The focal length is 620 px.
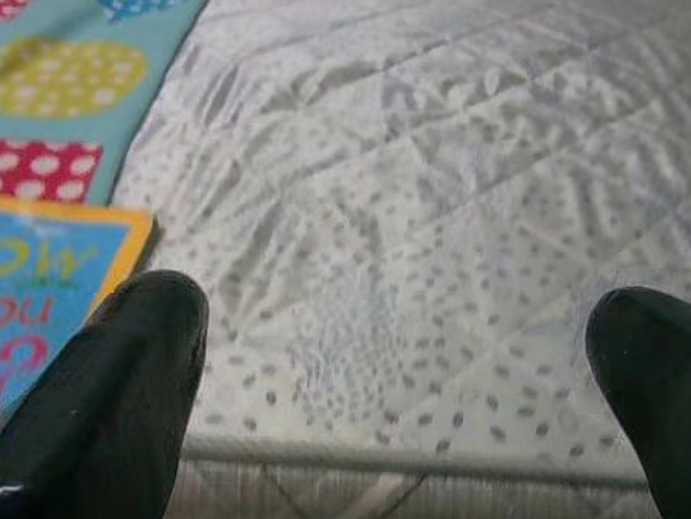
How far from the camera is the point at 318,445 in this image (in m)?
0.297

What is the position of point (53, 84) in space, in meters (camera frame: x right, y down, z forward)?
(-0.252, -0.151, 0.540)

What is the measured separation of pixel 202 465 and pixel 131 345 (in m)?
0.239

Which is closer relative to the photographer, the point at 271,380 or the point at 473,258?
the point at 271,380

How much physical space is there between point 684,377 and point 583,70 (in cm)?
60.1

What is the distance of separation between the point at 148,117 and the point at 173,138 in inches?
1.50

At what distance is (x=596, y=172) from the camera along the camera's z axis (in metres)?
0.477

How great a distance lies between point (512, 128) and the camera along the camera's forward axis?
522 mm

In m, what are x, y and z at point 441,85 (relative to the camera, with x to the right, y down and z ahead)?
(0.089, -0.161, 0.574)

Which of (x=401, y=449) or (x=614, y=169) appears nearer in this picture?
(x=401, y=449)

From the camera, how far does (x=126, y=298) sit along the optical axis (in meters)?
0.088

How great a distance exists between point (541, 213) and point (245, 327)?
0.225 metres

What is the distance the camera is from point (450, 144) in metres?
0.502

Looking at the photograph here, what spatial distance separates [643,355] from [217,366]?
10.77 inches

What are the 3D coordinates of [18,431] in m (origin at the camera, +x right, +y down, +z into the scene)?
(-0.032, 0.017, 0.061)

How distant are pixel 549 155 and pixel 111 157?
0.341 metres

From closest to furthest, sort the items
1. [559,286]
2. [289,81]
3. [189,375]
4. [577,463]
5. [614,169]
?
1. [189,375]
2. [577,463]
3. [559,286]
4. [614,169]
5. [289,81]

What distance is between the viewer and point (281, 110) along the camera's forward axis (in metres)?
0.536

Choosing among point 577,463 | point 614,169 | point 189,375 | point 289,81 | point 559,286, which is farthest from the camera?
point 289,81

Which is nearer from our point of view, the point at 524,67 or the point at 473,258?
the point at 473,258

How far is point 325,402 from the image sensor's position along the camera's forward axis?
31.7cm

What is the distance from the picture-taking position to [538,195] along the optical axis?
45.3 centimetres

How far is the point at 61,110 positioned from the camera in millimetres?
511
